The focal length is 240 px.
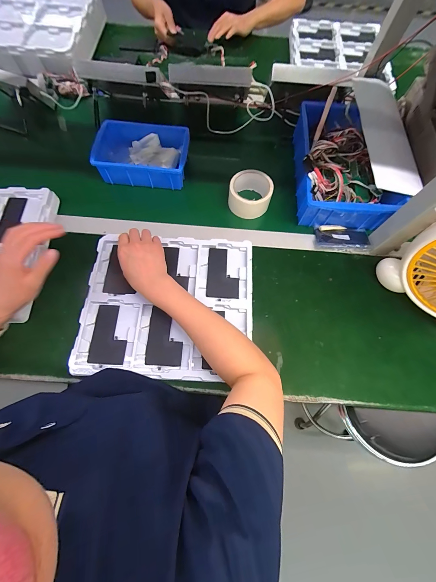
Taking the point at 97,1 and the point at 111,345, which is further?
the point at 97,1

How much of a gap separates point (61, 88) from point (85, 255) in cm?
57.9

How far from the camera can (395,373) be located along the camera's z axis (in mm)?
436

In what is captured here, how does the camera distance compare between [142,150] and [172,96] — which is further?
[172,96]

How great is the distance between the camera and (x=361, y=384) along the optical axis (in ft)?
1.39

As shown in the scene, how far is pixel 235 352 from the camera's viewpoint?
352mm

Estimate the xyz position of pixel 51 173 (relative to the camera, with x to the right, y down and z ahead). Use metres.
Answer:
(-0.425, -0.300, 0.611)

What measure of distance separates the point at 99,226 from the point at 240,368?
439 mm

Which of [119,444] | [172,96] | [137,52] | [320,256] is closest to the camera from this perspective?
[119,444]

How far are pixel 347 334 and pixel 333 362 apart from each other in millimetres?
63

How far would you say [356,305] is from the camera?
47.8 cm

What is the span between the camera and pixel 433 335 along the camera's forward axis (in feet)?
1.50

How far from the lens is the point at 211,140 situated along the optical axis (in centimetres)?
65.0

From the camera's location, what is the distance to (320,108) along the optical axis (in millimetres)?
531

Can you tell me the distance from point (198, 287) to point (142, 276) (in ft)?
0.38

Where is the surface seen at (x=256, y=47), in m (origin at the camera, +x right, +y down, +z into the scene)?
(0.120, -0.761, 0.749)

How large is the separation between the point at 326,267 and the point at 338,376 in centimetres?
21.4

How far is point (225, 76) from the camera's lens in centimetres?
55.9

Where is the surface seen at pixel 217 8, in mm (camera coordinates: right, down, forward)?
(-1, -1023, 869)

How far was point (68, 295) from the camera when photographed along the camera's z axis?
0.50 metres

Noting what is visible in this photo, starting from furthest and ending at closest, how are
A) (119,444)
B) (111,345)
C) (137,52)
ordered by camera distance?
(137,52)
(111,345)
(119,444)

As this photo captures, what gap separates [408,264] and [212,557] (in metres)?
0.48
